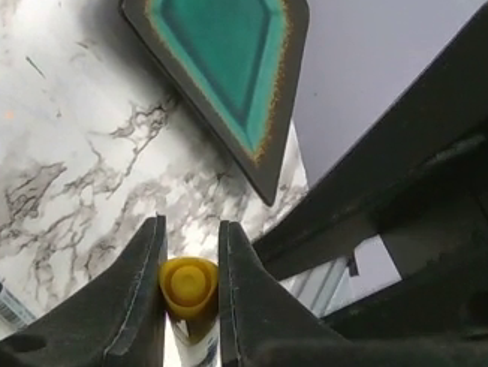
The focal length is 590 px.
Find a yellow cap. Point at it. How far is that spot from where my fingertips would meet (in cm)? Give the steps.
Where the fingertips would meet: at (195, 235), depth ≈ 14.9 cm
Yellow cap: at (184, 277), depth ≈ 11.3 cm
Forward = object depth - fingertip depth = 11.3 - 14.9 = -3.6 cm
Right of the fingertips ≈ -0.1 cm
Down from the fingertips ≈ 0.4 cm
Distance = √(forward² + right² + down²) = √((-3.6)² + (-0.1)² + 0.4²) = 3.6 cm
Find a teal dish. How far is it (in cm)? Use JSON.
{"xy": [214, 3], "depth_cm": 40.8}
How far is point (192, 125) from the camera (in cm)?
39.0
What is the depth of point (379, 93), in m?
0.551
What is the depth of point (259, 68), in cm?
46.2
